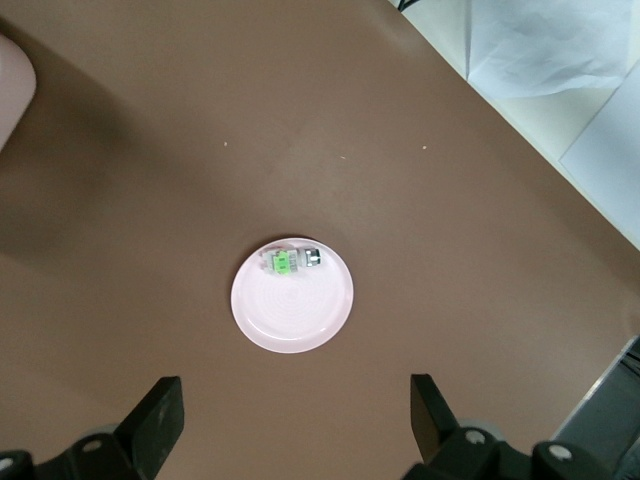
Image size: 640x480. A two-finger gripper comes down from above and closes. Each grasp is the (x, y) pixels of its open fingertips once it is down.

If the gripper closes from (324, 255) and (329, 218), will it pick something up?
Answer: No

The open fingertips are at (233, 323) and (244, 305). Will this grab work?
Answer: No

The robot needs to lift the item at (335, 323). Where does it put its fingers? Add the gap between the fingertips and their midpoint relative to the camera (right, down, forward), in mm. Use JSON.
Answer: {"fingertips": [[228, 318], [249, 310]], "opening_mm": 32, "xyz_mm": [-126, 111, 587]}

